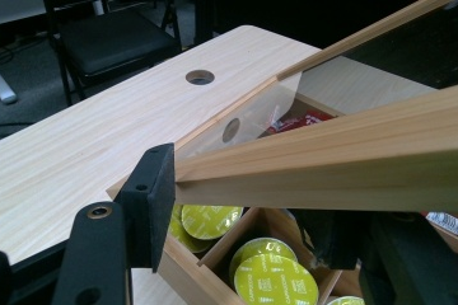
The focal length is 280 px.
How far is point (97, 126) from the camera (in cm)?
38.3
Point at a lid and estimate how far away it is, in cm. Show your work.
Position in the image: (274, 281)
Edge pixels: (234, 279), (313, 279)
Apparent size = 313 - 234 = 79 px
Actual size: about 5.2 cm
Depth = focal length * actual size / apparent size = 280 * 5.2 / 79 = 18.4 cm
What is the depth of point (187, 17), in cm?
213.0
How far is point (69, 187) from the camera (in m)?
0.309
